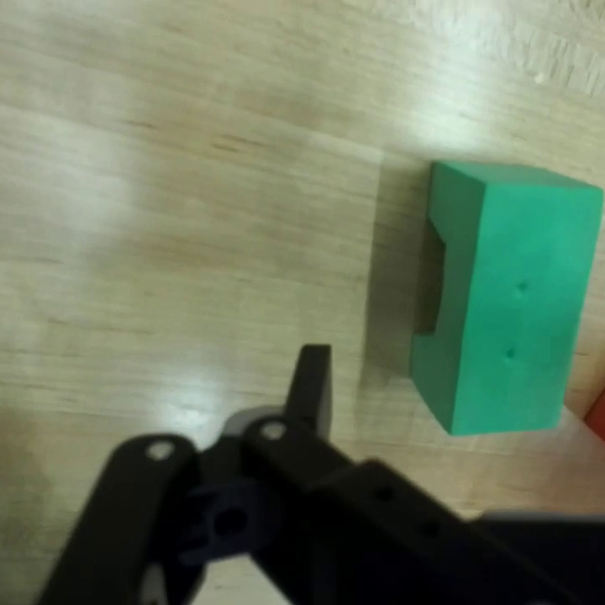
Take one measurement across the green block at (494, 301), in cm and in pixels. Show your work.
Physical size ≈ 3.9 cm
Edge pixels: (442, 295), (581, 311)
Size in the image = √((581 − 442)² + (311 − 295)²) = 140 px
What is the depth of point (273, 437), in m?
0.111
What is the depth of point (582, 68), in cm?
19.1
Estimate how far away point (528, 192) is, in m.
0.154
